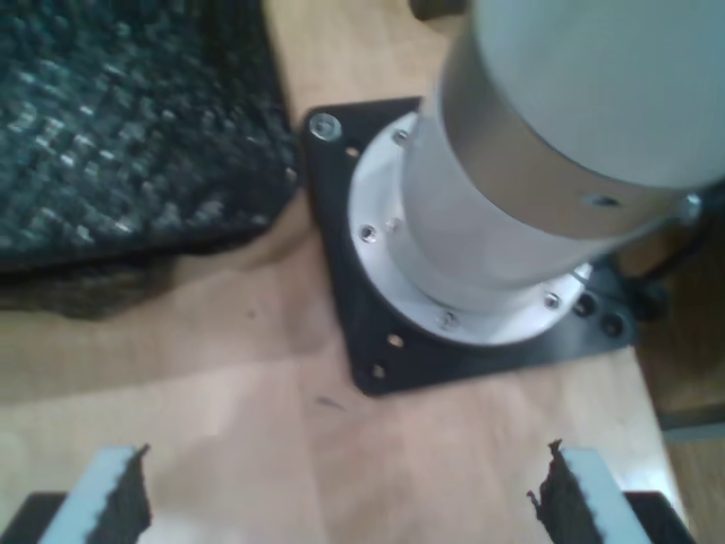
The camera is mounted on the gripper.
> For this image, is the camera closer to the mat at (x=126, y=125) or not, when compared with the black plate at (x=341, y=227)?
yes
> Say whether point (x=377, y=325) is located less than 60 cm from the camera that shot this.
yes
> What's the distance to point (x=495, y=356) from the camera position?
33.1 cm
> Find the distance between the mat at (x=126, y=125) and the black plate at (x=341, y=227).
12.1 cm
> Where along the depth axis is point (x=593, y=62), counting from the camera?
16.0 cm
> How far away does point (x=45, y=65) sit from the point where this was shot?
23.9 cm
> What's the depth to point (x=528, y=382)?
33.4 cm
